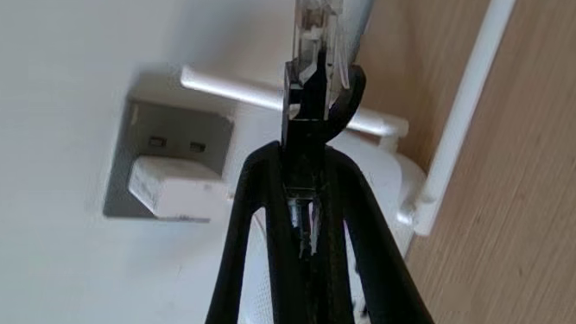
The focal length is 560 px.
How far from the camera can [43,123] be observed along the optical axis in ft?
1.17

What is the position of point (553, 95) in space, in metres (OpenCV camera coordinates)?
(0.161, -0.040, 0.355)

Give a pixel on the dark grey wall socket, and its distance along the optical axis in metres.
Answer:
(169, 127), 0.395 metres

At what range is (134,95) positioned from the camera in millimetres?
382

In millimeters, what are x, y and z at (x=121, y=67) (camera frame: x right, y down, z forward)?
(-112, -63, 371)

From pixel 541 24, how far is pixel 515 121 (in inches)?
2.42

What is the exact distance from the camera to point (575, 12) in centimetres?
34.9

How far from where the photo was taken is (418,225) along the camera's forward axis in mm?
396

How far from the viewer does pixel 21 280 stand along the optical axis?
0.38 meters

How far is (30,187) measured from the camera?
14.33 inches

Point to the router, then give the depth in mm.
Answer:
[384,173], 402 mm

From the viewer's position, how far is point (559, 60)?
0.35 metres

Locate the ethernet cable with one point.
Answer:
(318,38)

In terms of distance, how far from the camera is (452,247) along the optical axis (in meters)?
0.40

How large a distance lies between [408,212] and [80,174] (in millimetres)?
230

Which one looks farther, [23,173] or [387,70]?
[387,70]

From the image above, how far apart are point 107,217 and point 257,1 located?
0.19 m

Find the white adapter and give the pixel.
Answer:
(174,187)

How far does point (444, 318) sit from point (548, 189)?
115mm

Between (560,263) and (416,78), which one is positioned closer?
(560,263)
